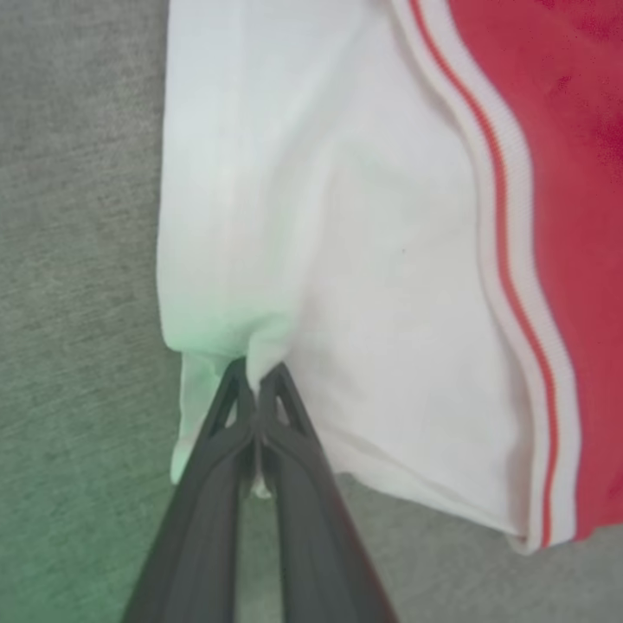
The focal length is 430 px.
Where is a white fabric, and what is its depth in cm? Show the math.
Pixel: (319, 256)
Edges: (157, 267), (478, 267)
Apparent span = 478 - 157 = 321 px
Physical span ≈ 8.6 cm
Distance = focal length * physical span / apparent span = 430 * 8.6 / 321 = 11.5 cm
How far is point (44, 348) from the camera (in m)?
0.098
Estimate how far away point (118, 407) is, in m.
0.100
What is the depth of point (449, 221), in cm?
11.4
